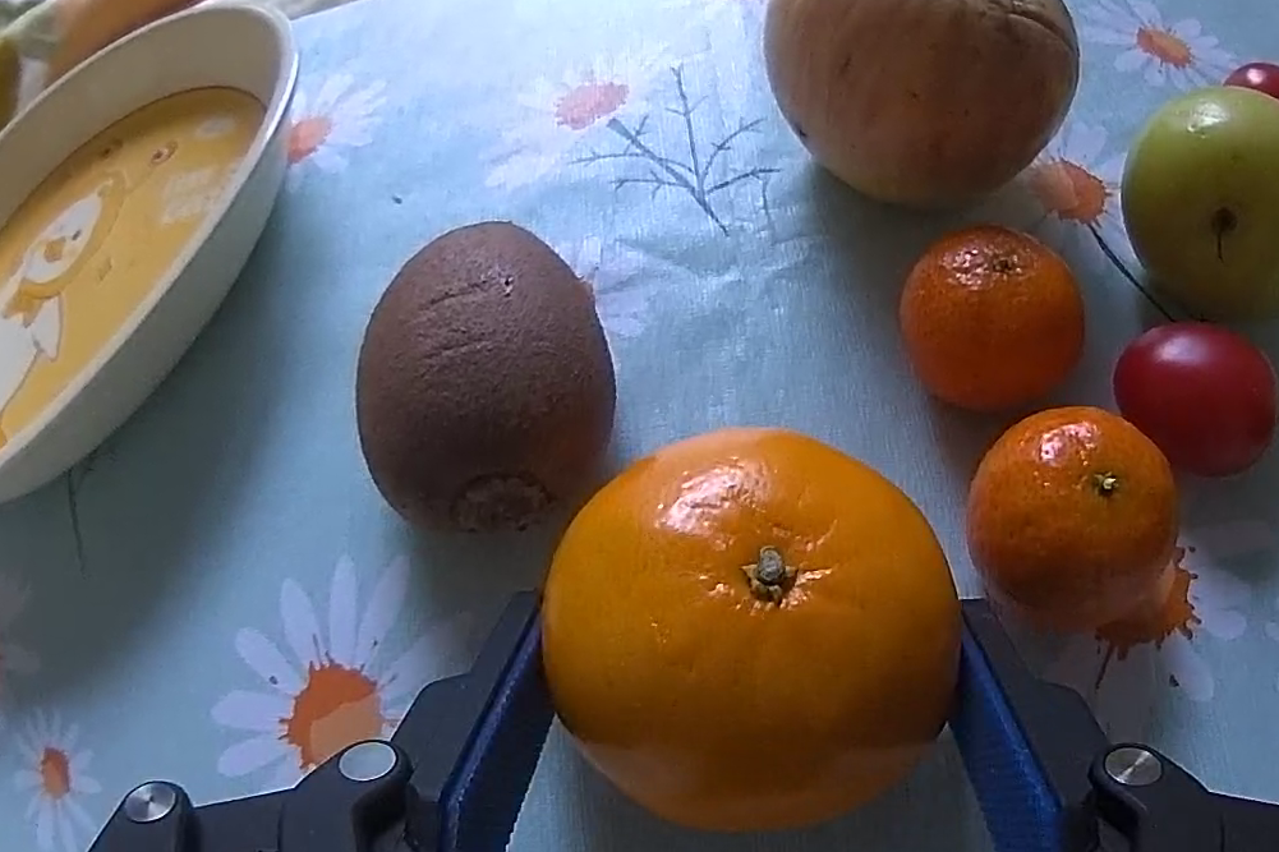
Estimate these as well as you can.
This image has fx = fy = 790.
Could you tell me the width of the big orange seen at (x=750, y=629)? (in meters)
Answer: 0.054 meters
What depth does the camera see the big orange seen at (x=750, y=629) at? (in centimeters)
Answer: 8.6 centimeters
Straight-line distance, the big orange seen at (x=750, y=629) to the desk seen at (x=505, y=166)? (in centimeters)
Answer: 15.6 centimeters
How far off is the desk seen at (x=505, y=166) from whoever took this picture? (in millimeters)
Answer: 195 millimeters
